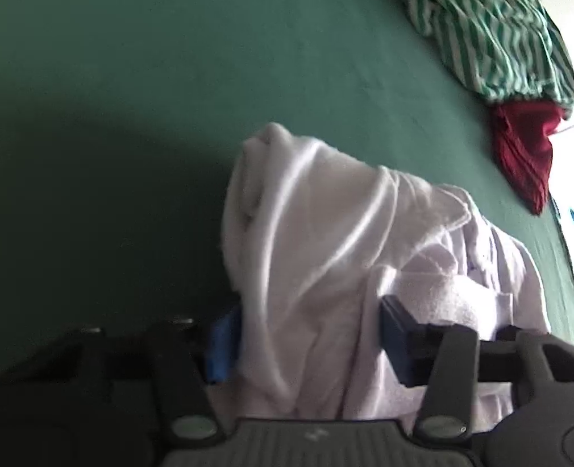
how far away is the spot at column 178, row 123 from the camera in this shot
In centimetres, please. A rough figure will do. The camera sees the spot at column 178, row 123 at a depth of 19 centimetres.
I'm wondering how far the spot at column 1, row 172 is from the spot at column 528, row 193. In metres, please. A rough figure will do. Going straight from the spot at column 528, row 193 to the spot at column 1, row 172 covers 0.50 metres.
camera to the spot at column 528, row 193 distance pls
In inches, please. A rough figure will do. Looking through the camera, the spot at column 528, row 193 is about 17 inches away.
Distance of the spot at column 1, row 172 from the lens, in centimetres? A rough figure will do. The range from the camera to the spot at column 1, row 172 is 13 centimetres.
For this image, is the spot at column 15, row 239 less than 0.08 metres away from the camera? No
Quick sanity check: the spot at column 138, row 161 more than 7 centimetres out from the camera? Yes
